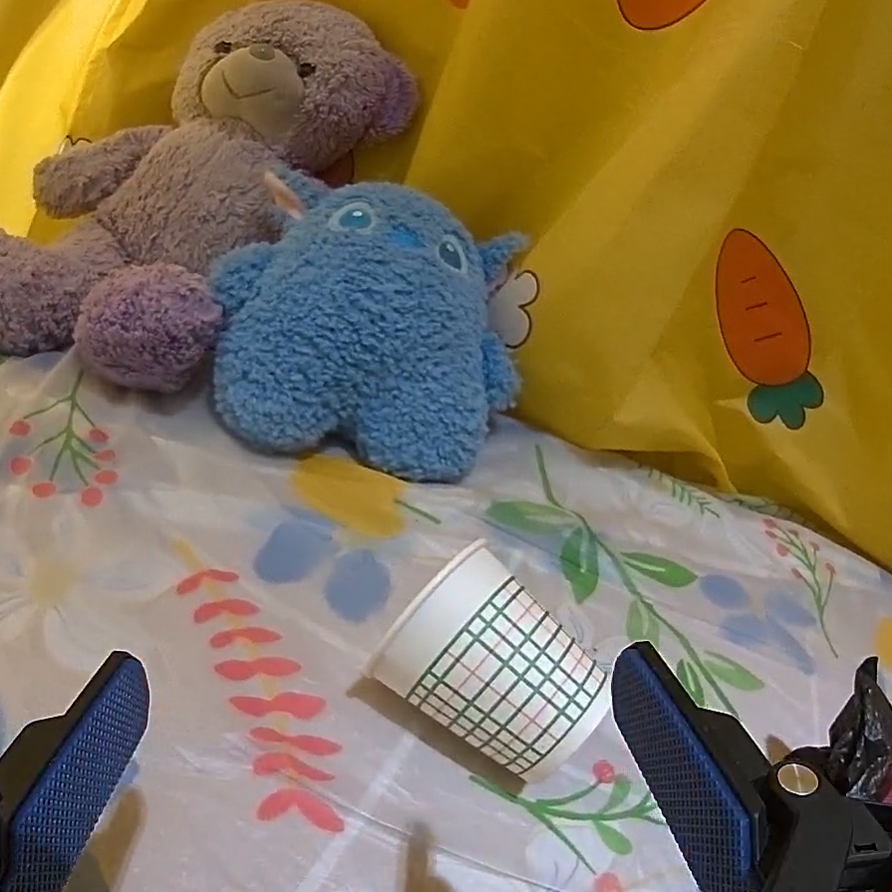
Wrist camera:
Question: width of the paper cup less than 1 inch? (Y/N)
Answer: N

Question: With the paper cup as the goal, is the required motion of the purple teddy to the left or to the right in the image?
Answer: right

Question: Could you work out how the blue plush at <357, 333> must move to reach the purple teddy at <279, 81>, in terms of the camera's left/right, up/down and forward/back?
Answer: left: 2.3 inches, then up: 8.2 inches, then forward: 1.2 inches

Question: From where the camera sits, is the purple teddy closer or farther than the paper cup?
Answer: farther

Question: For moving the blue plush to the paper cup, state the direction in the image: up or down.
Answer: down

